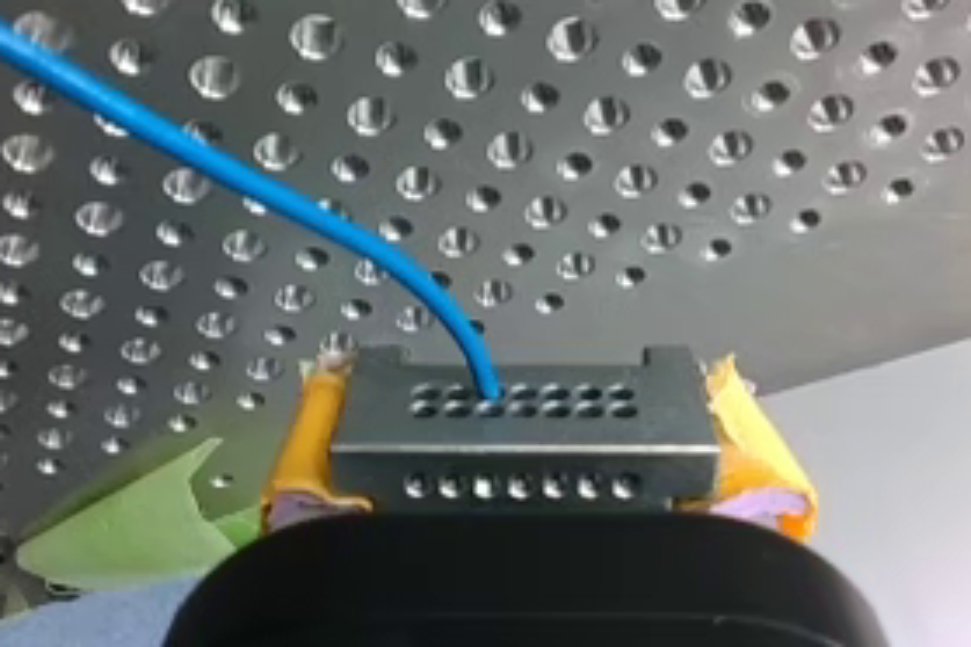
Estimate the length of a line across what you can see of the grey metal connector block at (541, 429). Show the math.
Real size ≈ 4.0 cm
Edge pixels: (339, 429), (711, 429)
Size in pixels = 711 − 339 = 372 px
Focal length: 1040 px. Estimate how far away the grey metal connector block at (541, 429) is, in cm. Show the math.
Distance = focal length × real size / size in pixels = 1040 × 4.0 / 372 = 11.2 cm
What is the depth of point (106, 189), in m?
0.20
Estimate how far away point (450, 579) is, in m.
0.08
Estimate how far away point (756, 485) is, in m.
0.11
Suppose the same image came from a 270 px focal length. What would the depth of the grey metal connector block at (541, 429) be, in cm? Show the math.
Distance = focal length × real size / size in pixels = 270 × 4.0 / 372 = 2.9 cm
